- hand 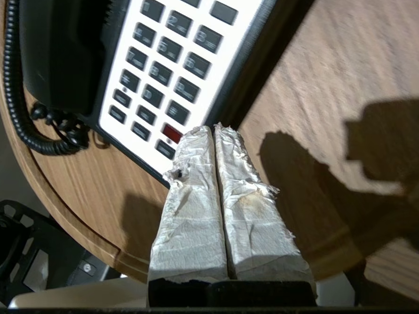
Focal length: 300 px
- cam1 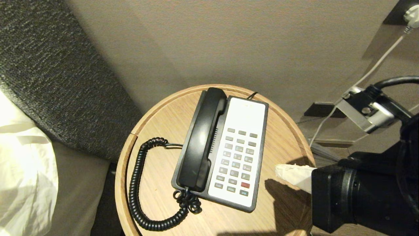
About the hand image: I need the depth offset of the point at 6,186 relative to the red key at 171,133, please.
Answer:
By about 40.5 centimeters.
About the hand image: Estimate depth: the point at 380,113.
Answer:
Its depth is about 16.9 centimeters.
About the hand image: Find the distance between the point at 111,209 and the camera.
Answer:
About 27.0 centimeters.
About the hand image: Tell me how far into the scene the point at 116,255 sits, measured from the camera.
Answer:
About 27.1 centimeters from the camera.
